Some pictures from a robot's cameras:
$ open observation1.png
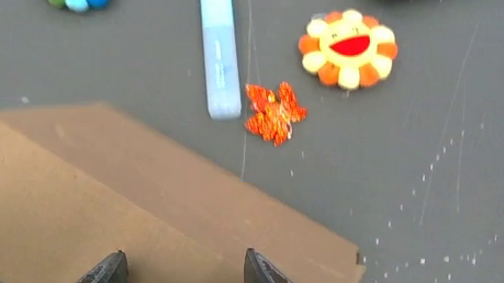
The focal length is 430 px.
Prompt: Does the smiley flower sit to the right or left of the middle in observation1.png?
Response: Right.

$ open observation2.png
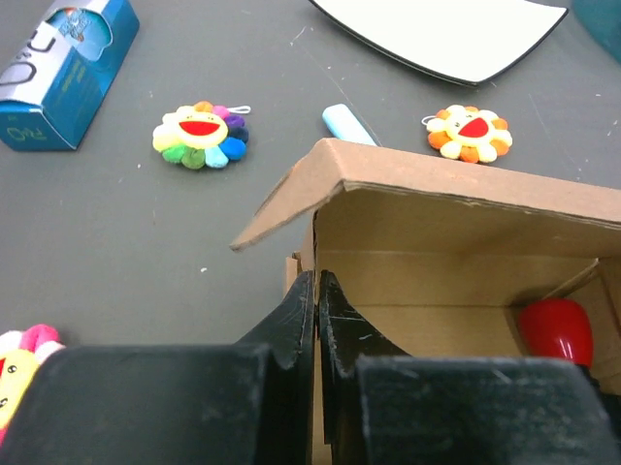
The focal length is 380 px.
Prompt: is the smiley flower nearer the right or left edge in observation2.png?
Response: Left.

